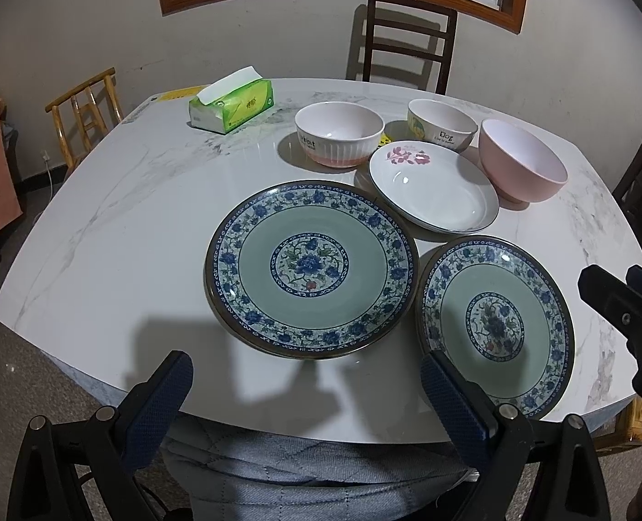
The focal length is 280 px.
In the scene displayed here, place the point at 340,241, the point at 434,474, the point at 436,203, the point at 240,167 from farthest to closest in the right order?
the point at 240,167 > the point at 436,203 > the point at 340,241 > the point at 434,474

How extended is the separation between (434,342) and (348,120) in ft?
1.038

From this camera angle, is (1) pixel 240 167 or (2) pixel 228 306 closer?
(2) pixel 228 306

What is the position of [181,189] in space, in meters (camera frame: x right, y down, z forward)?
(-0.187, -0.098, 0.339)

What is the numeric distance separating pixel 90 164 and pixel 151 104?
0.259m

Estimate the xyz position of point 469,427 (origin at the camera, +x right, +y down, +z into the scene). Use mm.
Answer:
(46, 50, 65)

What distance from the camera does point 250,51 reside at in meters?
0.923

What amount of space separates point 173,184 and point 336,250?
254 mm

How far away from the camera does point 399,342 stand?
8.95 inches

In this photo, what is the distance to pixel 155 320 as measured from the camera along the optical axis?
232 millimetres

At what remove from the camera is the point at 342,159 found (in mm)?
322

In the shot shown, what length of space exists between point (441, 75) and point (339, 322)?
1125mm

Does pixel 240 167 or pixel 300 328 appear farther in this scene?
pixel 240 167

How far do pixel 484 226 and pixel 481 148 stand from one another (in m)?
0.132

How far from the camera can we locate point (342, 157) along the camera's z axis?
319 millimetres

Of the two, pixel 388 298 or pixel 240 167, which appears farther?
pixel 240 167

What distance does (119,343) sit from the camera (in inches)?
8.47

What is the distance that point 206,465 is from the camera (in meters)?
0.201

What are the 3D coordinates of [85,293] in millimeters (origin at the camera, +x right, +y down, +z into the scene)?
(-276, 36, 244)

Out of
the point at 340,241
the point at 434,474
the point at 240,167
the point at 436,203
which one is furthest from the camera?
the point at 240,167

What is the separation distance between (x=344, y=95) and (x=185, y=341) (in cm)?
54.5

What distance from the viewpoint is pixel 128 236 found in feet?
0.961

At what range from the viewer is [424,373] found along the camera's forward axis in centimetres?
10.3
